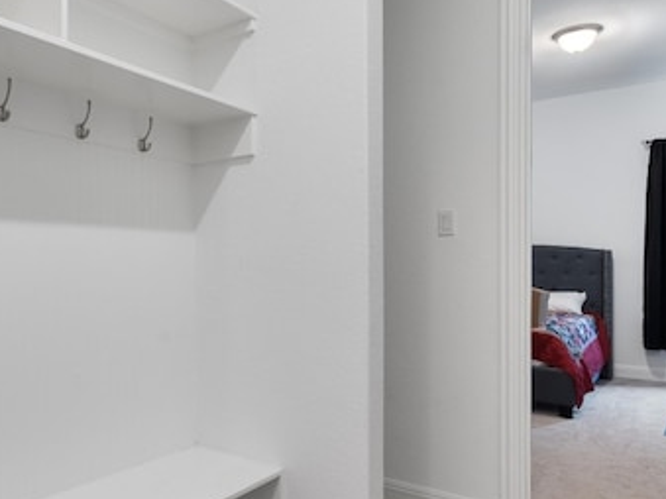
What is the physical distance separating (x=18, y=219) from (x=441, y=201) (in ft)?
5.49

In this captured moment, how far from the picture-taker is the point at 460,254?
242cm

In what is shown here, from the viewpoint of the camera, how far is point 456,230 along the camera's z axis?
95.5 inches

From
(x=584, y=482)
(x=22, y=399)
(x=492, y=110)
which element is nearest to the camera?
(x=22, y=399)

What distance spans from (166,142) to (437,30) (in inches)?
52.2

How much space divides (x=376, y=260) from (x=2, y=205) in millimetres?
973

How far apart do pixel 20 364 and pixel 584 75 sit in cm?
530

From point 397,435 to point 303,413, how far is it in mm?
1007

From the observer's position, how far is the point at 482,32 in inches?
94.3

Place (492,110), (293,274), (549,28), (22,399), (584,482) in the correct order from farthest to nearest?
(549,28) → (584,482) → (492,110) → (293,274) → (22,399)

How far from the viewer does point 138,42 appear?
64.6 inches

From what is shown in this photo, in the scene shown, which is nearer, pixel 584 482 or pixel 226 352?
pixel 226 352

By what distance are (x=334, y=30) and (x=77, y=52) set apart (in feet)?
2.44

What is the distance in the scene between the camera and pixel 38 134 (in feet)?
4.41

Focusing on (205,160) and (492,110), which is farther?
(492,110)

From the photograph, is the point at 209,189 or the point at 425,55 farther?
the point at 425,55

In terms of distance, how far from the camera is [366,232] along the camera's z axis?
156cm

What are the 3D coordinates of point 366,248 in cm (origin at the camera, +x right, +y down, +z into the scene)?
(8, 0, 156)

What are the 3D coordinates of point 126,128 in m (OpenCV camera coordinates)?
(-0.60, -0.35, 1.59)

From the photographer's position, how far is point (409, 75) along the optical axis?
101 inches

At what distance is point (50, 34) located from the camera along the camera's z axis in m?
1.12

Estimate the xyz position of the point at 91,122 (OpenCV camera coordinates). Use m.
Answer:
(-0.66, -0.35, 1.48)

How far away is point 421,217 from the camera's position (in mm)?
2506
